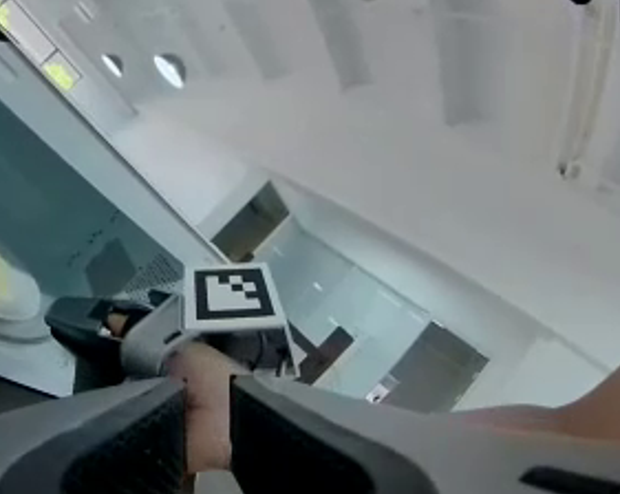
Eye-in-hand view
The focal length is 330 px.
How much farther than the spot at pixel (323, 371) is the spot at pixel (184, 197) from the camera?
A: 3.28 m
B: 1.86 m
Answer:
B: 1.86 m
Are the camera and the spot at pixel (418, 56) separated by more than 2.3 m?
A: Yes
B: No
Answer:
A: Yes
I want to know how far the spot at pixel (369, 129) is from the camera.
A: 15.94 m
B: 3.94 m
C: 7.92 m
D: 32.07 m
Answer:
B: 3.94 m
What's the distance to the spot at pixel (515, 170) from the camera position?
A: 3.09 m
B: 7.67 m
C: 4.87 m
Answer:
A: 3.09 m
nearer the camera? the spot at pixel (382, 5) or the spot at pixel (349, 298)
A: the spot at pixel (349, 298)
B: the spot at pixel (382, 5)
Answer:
B: the spot at pixel (382, 5)
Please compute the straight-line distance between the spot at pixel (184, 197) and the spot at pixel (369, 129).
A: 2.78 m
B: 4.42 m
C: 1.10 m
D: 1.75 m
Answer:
A: 2.78 m
